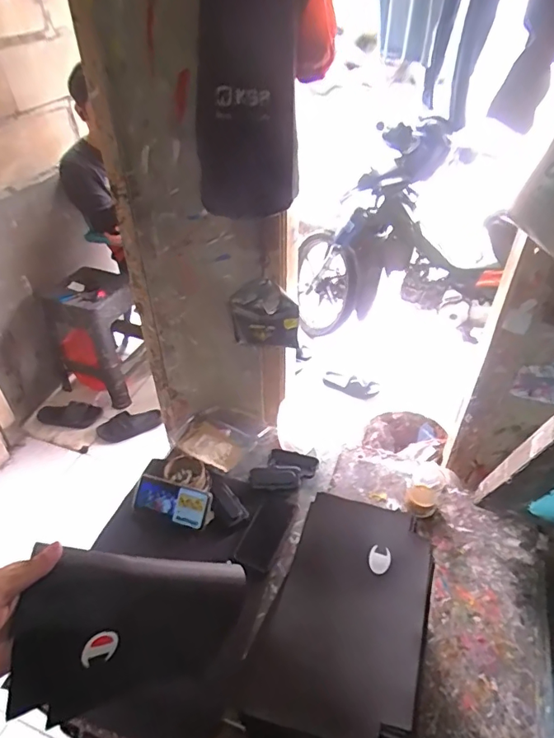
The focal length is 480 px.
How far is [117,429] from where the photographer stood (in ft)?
6.28

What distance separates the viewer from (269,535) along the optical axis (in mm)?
919

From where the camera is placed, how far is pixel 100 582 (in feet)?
1.39

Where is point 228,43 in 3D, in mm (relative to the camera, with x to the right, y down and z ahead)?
(-68, -460, 670)

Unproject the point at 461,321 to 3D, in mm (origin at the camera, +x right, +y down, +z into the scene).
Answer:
(757, -195, 1953)

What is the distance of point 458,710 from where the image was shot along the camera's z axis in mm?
720

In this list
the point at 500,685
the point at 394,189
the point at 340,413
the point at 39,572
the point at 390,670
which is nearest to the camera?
the point at 39,572

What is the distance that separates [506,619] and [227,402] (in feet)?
2.35

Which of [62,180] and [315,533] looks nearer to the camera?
[315,533]

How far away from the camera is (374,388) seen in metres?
2.31

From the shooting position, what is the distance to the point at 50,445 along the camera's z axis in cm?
185.2

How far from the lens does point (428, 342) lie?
6.917 feet

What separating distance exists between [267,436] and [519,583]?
56.8 centimetres

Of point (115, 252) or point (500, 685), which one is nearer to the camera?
point (500, 685)

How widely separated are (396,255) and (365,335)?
1.334 ft

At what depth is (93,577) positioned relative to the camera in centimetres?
42.2

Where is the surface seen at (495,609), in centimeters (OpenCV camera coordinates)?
(38.0, 41.7, 82.6)

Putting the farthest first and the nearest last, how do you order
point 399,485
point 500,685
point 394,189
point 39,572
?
point 394,189
point 399,485
point 500,685
point 39,572

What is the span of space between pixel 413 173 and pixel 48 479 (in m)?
1.76

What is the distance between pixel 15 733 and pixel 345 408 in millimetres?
1679

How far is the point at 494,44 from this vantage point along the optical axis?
1.53 m

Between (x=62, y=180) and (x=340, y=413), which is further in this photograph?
(x=340, y=413)

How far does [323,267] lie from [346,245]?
13.5 cm
